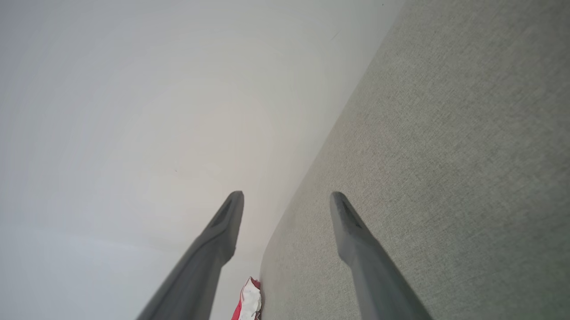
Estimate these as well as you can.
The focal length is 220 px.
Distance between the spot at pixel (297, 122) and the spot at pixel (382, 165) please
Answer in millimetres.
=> 407
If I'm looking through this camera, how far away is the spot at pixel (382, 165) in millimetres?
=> 214
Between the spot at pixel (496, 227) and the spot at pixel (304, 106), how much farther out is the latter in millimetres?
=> 459
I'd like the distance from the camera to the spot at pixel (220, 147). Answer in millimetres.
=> 648
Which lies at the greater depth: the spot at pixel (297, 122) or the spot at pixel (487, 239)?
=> spot at pixel (297, 122)
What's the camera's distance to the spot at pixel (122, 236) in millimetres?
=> 875
